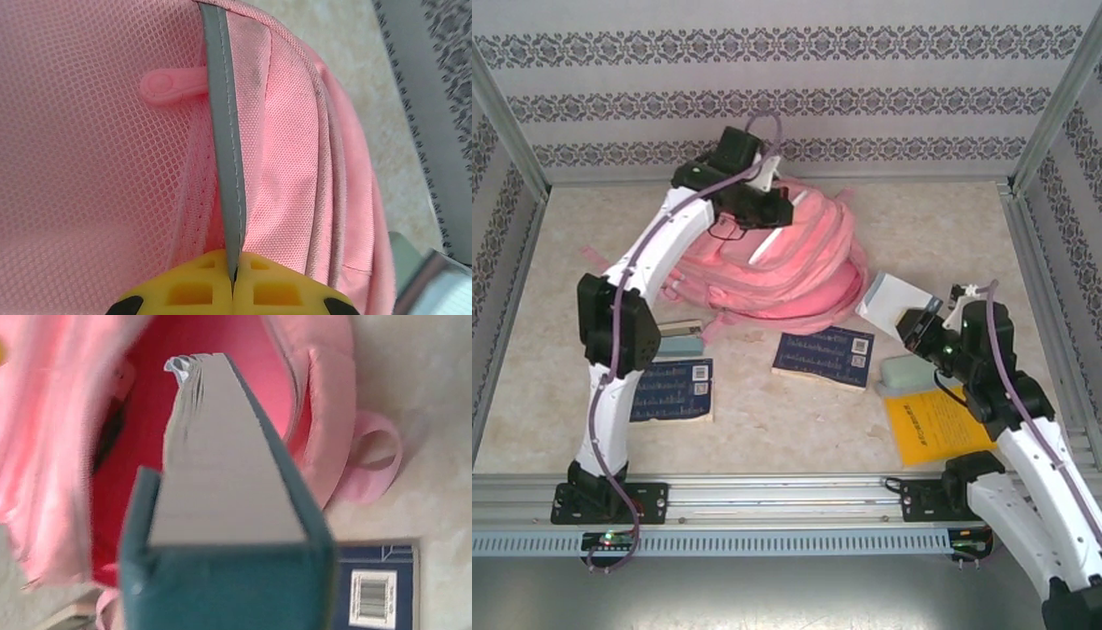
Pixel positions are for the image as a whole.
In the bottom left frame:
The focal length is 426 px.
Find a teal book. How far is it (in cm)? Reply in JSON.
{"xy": [227, 556], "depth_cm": 4.1}
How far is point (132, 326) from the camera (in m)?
0.253
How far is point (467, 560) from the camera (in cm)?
23.3
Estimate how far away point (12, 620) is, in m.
0.649
